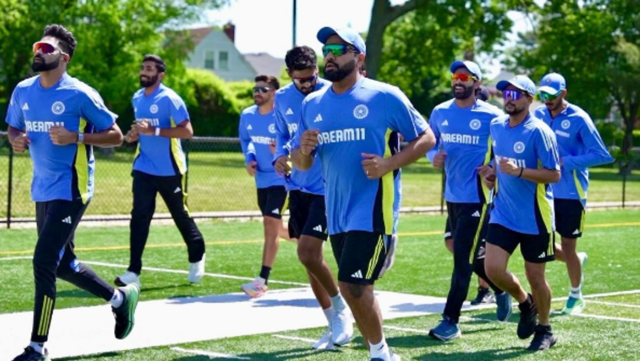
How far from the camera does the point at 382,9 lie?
66.6 metres

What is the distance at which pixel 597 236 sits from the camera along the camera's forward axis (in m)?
32.3

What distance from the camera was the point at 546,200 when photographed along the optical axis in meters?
14.5

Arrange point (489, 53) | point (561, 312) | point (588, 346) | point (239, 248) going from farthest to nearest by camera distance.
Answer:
1. point (489, 53)
2. point (239, 248)
3. point (561, 312)
4. point (588, 346)

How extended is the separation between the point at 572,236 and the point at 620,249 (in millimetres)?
11176

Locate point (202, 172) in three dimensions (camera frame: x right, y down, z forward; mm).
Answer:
(-2968, -214, 48524)

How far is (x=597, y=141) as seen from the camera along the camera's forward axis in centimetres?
1700

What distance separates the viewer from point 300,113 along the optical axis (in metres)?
12.7

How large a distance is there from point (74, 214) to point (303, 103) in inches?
79.0

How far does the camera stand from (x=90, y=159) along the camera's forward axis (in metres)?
13.5

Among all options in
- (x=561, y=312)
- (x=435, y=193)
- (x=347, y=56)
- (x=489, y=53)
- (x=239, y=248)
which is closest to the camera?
(x=347, y=56)

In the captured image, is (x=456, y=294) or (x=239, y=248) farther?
(x=239, y=248)

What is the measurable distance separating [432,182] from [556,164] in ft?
145

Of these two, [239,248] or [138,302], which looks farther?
[239,248]

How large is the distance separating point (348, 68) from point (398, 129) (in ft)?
1.58

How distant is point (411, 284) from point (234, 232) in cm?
1081

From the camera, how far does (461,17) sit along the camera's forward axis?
68.0 meters

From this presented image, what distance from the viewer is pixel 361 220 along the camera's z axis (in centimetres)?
1154

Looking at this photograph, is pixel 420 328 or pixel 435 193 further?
pixel 435 193

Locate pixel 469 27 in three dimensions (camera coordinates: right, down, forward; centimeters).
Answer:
(554, -569, 7115)

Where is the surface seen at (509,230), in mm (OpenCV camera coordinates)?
(1434, 382, 14458)

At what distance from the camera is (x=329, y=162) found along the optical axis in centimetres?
1172

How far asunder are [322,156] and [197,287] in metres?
8.08
